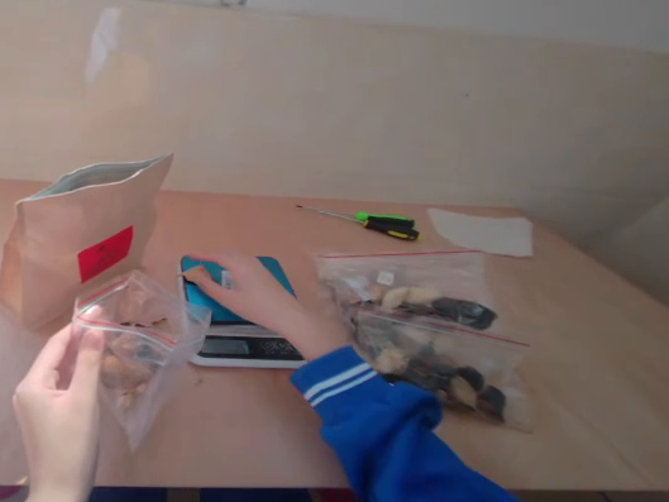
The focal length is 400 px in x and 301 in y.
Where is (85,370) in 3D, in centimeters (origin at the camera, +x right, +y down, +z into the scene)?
(-15.9, 11.1, 25.1)

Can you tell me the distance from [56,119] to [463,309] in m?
0.693

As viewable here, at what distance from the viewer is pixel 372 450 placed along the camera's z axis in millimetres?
322

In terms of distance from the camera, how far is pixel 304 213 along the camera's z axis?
722 mm

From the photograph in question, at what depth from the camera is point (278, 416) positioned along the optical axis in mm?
405

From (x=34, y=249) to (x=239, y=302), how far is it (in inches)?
7.72

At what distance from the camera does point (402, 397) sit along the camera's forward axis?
0.335m

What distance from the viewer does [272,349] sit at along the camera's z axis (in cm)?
44.2

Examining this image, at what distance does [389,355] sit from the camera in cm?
46.3

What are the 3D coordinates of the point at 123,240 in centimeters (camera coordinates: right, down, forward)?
(-19.3, -0.7, 35.3)

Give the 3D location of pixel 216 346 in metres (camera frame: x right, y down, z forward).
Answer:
(-0.116, 0.131, 0.423)

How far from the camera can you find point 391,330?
0.495 m

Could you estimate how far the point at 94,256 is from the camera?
331mm

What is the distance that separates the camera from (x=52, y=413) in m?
0.227
